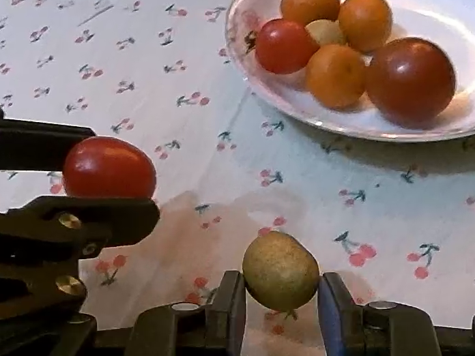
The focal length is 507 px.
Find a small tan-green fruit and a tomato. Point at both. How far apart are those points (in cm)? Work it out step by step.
Small tan-green fruit: at (280, 271), depth ≈ 14.0 cm
Tomato: at (108, 168), depth ≈ 17.0 cm
Offset across the image ≈ 6.7 cm
Depth offset = 17.0 - 14.0 = 3.0 cm
Total distance = √(offset across the image² + depth offset²) = √(6.7² + 3.0²) = 7.3 cm
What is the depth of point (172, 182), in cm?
24.6
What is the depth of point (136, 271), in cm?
21.4
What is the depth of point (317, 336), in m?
0.189
